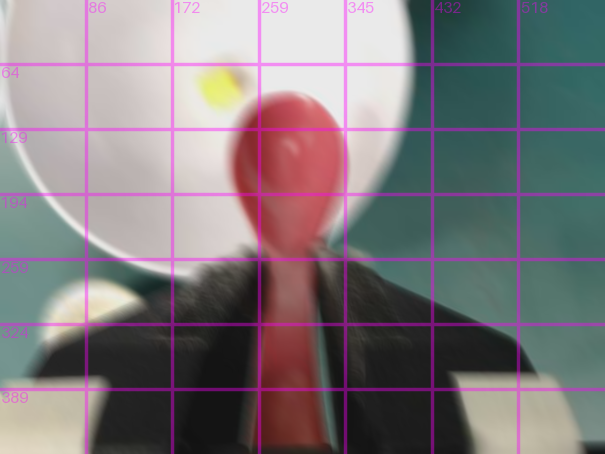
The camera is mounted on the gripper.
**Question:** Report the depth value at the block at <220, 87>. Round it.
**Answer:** 26cm.

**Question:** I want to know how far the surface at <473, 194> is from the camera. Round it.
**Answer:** 28cm.

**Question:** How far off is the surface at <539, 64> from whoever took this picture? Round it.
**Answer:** 26cm.

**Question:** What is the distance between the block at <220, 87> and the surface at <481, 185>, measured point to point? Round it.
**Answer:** 12cm.

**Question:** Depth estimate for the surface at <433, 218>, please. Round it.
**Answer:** 28cm.

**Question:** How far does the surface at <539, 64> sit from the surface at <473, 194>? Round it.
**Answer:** 6cm.

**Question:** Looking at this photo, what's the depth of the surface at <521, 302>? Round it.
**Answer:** 28cm.

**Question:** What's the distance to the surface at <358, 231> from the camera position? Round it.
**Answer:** 29cm.

